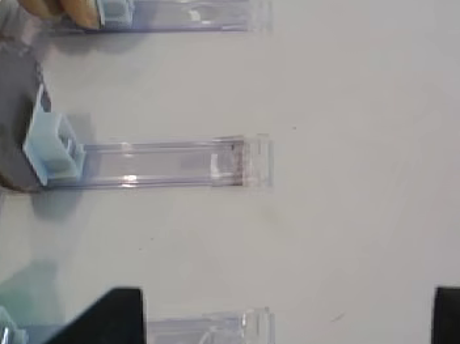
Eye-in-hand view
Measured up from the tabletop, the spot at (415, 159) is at 0.0 cm.
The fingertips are 20.0 cm off the tabletop.
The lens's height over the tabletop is 31.3 cm.
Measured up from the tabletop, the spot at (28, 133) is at 4.9 cm.
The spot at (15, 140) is 5.2 cm above the tabletop.
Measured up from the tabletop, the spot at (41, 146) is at 3.7 cm.
